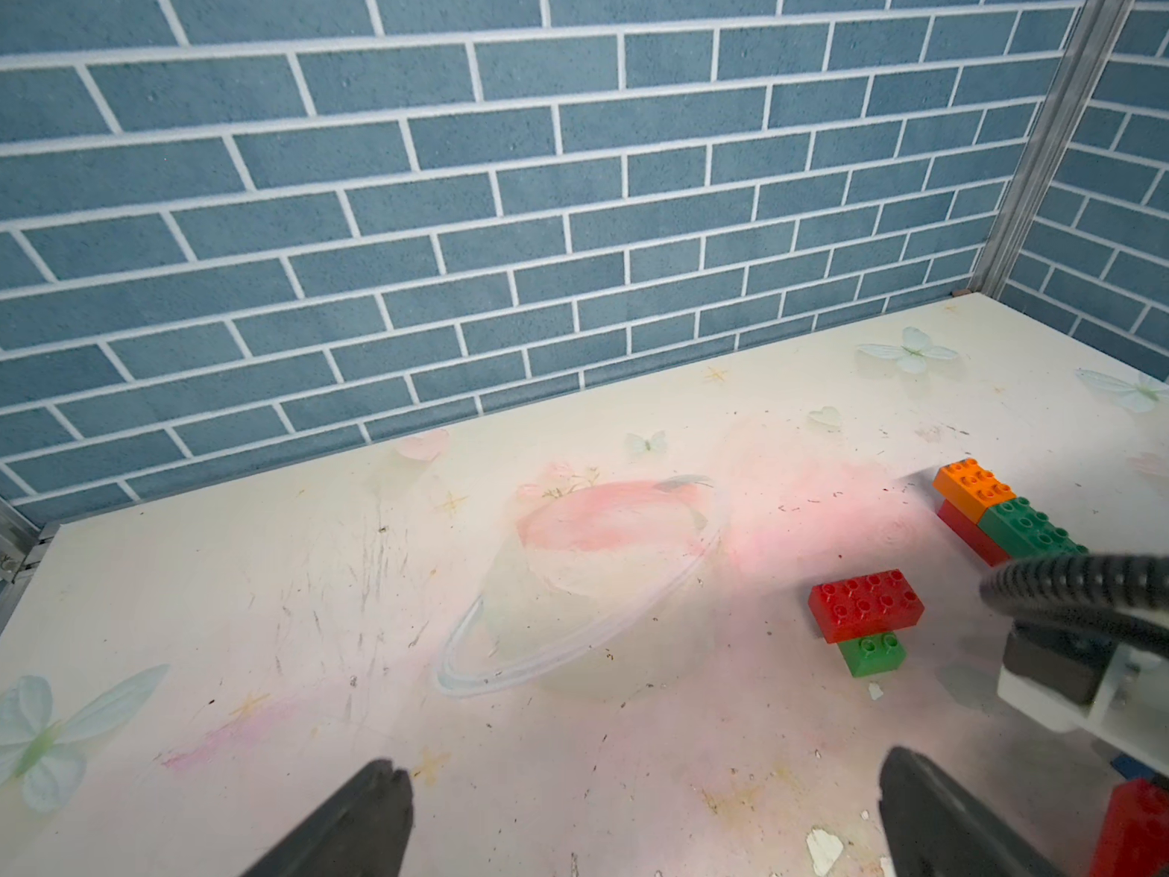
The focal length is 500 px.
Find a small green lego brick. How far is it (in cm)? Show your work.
Position in the image: (876, 654)
Opposite edges: (846, 660), (902, 648)
Apparent size = √((902 - 846)² + (660 - 648)²) = 57 px
True size ≈ 3.7 cm
Distance = focal length · true size / apparent size = 500 · 3.7 / 57 = 32.5 cm
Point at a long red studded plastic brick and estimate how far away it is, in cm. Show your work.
Position in the image: (871, 604)
Opposite edges: (814, 616), (916, 595)
Apparent size = √((916 - 814)² + (616 - 595)²) = 104 px
True size ≈ 6.7 cm
Distance = focal length · true size / apparent size = 500 · 6.7 / 104 = 32.2 cm
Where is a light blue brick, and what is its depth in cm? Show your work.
Position in the image: (572, 63)
Opposite edges: (479, 72), (617, 62)
Apparent size = √((617 - 479)² + (72 - 62)²) = 138 px
True size ≈ 11.3 cm
Distance = focal length · true size / apparent size = 500 · 11.3 / 138 = 40.9 cm
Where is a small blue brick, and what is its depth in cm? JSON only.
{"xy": [125, 244], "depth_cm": 37.7}
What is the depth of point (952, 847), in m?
0.069
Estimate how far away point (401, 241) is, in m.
0.442
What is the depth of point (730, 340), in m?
0.643
